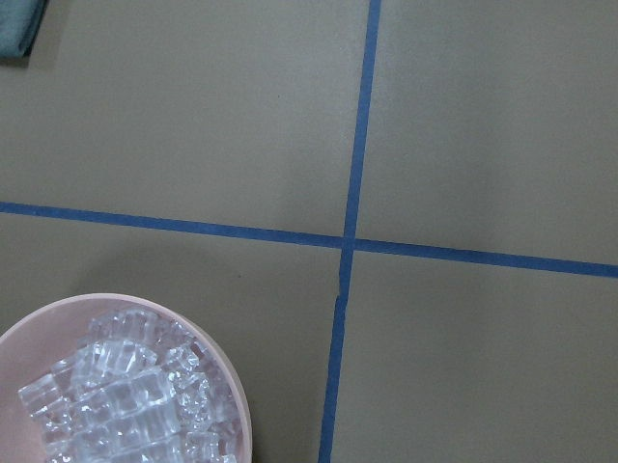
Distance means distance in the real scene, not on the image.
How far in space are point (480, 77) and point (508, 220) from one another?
0.416ft

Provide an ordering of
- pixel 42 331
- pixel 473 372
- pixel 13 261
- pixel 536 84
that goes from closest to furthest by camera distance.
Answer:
pixel 42 331 < pixel 473 372 < pixel 536 84 < pixel 13 261

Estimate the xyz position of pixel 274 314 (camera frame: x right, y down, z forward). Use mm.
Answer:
(-30, 72, 378)

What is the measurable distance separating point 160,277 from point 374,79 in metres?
0.26

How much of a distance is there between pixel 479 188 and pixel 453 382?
16.0 cm

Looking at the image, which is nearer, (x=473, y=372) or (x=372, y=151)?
(x=473, y=372)

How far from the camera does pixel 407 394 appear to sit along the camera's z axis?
1.178 ft

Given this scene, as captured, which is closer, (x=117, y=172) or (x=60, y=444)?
(x=60, y=444)

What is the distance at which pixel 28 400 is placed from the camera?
1.095 feet

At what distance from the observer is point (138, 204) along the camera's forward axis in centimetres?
40.4

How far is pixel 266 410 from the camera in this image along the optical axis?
14.48 inches

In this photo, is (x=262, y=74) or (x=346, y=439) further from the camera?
(x=262, y=74)

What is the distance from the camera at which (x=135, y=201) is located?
40.5 cm

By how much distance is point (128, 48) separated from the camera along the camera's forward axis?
0.43 meters

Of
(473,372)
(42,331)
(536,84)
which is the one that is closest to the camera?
(42,331)

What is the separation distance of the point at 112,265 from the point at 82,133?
13.0 cm

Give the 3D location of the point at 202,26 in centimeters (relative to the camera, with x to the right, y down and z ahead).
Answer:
(-10.2, -19.3, 42.2)

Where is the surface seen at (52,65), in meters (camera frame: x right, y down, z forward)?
(-0.251, -0.161, 0.433)

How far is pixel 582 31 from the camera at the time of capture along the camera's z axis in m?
0.38

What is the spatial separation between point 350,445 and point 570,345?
7.54 inches

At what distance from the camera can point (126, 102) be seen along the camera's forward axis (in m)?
0.42

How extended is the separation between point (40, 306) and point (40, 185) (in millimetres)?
112

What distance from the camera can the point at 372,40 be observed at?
402 millimetres
